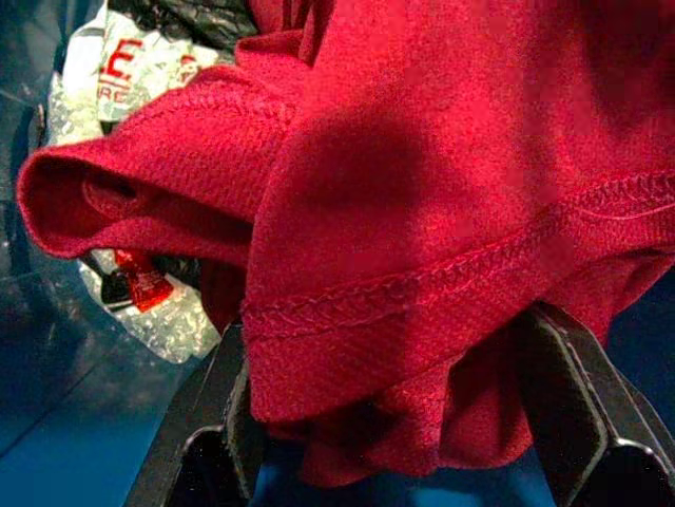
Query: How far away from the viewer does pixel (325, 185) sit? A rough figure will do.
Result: about 7 cm
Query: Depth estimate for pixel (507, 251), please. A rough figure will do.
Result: about 8 cm
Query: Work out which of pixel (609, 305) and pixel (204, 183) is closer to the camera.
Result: pixel (204, 183)
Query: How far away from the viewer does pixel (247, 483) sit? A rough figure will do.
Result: about 7 cm
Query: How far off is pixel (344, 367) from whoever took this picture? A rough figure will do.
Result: about 7 cm
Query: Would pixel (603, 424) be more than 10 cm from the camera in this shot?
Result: no
